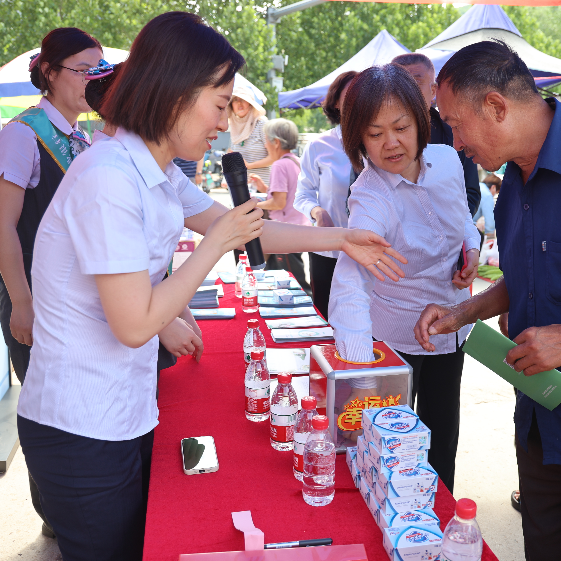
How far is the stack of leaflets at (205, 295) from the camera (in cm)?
308.8
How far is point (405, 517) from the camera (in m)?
1.164
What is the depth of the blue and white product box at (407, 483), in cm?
120.7
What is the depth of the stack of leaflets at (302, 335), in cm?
250.4
